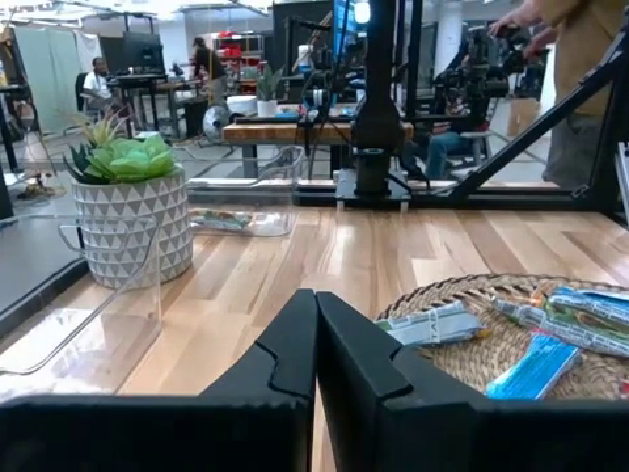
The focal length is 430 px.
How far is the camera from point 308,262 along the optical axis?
554 millimetres

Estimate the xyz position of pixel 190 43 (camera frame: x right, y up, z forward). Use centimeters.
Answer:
(-145.5, 224.3, 485.9)

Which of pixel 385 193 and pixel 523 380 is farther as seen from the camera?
pixel 385 193

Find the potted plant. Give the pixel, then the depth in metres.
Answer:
[129,209], 0.452 metres

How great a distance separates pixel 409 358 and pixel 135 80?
17.587ft

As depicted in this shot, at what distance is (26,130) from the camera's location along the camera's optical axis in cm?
462.4

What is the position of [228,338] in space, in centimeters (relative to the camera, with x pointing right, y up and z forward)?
(-8.3, -9.9, 40.1)

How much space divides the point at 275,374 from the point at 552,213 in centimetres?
77.2

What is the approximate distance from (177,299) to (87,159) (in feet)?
0.607

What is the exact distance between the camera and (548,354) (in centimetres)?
34.0

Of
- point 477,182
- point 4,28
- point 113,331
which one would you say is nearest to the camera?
point 113,331

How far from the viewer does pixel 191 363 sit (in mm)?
365

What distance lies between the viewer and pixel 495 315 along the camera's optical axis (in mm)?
427

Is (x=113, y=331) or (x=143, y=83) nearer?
(x=113, y=331)

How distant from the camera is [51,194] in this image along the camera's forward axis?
405.3 cm

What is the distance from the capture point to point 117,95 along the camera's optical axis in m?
4.846

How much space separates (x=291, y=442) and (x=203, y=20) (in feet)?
18.107

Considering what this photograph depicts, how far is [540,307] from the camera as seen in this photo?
0.403 m
